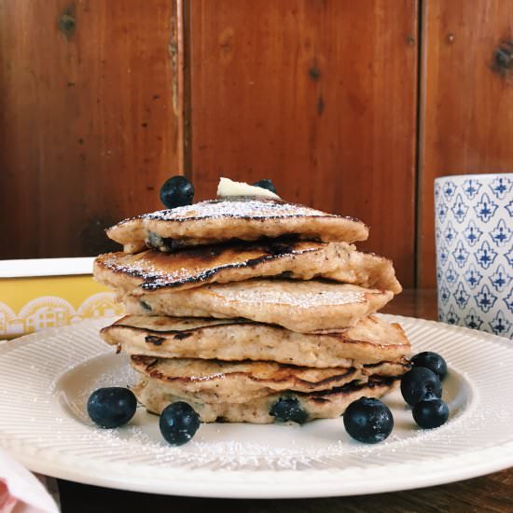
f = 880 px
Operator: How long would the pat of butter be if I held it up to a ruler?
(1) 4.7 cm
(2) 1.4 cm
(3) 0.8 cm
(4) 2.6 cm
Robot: 4
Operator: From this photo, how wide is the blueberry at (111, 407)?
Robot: 1.7 cm
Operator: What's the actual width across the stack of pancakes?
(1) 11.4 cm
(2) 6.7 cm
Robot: 1
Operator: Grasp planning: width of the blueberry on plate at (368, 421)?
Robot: 1.6 cm
